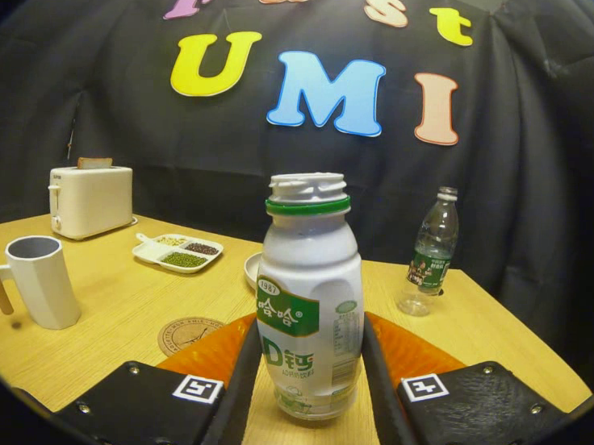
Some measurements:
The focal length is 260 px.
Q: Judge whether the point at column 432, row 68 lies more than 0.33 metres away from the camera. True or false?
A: True
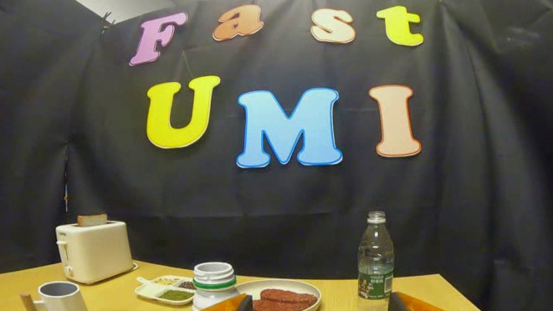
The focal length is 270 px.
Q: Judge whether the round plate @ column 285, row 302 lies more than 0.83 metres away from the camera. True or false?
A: False
